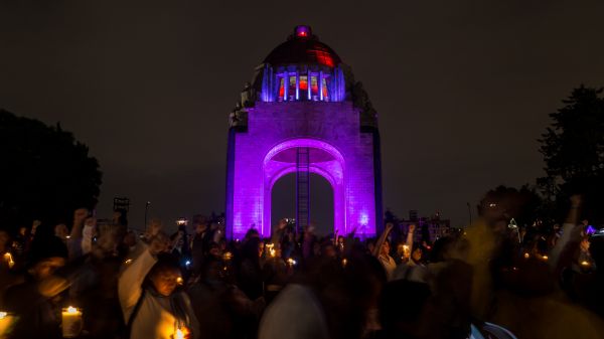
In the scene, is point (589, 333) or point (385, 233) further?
point (385, 233)

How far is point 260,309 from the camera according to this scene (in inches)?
249

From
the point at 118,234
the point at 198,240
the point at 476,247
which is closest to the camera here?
the point at 476,247

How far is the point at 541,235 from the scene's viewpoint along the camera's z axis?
12828 mm

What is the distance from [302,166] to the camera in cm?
3888

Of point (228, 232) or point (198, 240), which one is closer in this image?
point (198, 240)

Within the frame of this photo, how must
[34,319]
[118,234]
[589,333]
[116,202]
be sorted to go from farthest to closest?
[116,202]
[118,234]
[34,319]
[589,333]

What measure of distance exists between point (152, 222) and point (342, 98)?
96.2 feet

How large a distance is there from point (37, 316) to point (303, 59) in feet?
107

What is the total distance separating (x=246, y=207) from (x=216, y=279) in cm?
2501

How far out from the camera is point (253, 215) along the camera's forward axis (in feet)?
101

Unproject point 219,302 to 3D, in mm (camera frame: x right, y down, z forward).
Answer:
(-1001, 1622, 5750)

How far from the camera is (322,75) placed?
35.5m

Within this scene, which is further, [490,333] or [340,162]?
[340,162]

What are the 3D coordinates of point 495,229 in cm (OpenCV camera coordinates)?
(263, 82, 640)

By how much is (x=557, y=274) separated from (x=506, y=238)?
140 centimetres

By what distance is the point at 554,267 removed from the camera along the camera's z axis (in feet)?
17.1

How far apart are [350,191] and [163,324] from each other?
1082 inches

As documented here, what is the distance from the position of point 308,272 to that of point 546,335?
6.74 feet

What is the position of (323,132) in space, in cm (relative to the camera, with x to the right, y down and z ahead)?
(150, -258, 3269)

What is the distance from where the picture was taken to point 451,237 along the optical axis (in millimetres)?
6422

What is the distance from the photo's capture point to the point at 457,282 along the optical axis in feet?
15.3

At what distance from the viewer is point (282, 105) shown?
33188 millimetres
